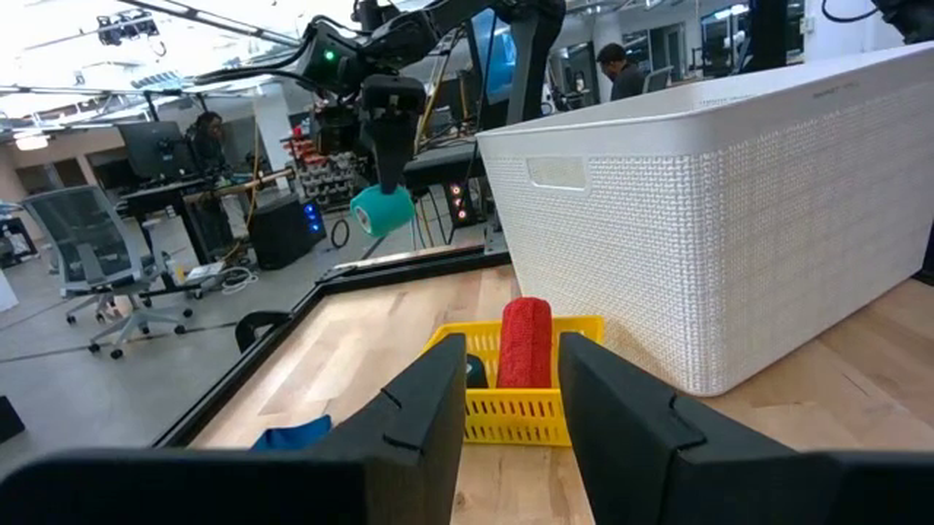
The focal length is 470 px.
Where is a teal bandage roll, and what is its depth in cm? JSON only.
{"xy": [384, 212], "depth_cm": 48.6}
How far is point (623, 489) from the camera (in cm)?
7.3
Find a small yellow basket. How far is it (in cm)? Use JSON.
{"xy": [514, 414], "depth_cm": 34.5}
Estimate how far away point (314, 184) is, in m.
5.01
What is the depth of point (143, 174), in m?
3.74
